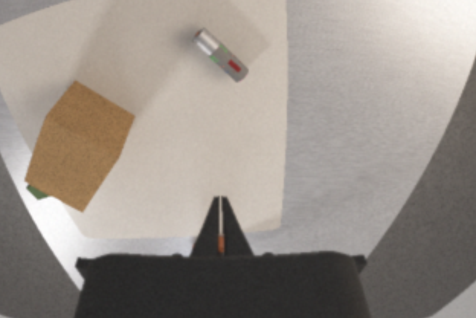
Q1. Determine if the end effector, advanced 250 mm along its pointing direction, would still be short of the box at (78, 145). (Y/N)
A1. N

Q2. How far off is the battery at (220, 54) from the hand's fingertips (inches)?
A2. I'd put it at 7.7 in.

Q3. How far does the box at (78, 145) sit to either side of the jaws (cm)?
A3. From here, 14.9 cm left.

